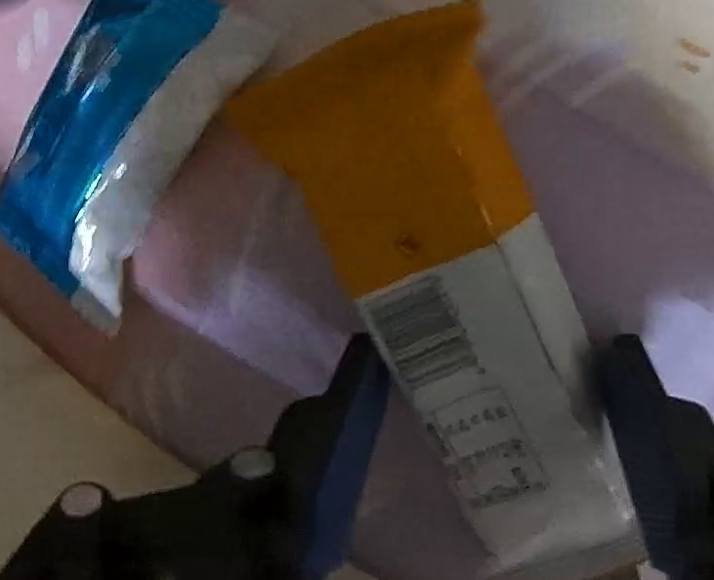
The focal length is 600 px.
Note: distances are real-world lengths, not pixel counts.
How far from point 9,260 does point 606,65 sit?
163mm

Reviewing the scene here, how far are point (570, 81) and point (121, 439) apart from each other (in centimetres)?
14.1

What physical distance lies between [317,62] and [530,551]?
0.11m

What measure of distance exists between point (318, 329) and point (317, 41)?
6.2cm

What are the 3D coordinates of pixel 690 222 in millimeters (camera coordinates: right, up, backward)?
(69, 13, -110)

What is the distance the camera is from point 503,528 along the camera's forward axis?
0.12 m

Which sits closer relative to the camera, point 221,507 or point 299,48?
point 221,507

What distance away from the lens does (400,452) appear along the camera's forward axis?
0.14 metres

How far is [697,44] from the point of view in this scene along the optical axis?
10.1 centimetres

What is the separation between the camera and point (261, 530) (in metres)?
0.08

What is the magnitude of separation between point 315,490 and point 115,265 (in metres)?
0.08

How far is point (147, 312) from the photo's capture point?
14.3 centimetres

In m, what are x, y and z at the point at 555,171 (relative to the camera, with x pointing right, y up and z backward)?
(0.040, 0.024, -0.114)

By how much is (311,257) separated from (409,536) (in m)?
0.07

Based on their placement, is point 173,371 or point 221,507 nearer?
point 221,507

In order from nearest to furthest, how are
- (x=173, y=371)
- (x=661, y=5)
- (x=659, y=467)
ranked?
(x=659, y=467)
(x=661, y=5)
(x=173, y=371)

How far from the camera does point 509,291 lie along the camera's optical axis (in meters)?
0.10

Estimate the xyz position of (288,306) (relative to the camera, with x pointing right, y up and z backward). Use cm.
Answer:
(-1.5, -0.4, -13.3)

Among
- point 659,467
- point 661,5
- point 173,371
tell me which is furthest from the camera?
point 173,371

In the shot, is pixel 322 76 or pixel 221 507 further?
pixel 322 76

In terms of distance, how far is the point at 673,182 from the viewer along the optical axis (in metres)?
0.11

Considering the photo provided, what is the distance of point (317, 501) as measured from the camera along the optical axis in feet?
0.25

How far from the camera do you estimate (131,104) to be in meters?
0.12
